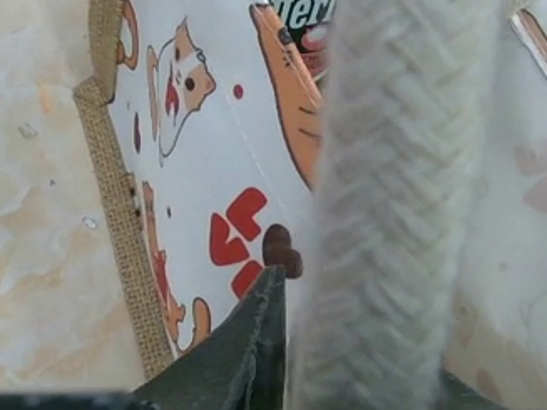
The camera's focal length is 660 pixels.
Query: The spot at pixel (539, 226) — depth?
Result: About 22.3 centimetres
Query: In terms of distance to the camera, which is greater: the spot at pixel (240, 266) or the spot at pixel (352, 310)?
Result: The spot at pixel (240, 266)
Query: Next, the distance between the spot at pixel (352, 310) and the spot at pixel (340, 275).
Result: About 0.4 centimetres
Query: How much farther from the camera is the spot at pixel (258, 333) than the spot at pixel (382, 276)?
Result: About 4.5 centimetres
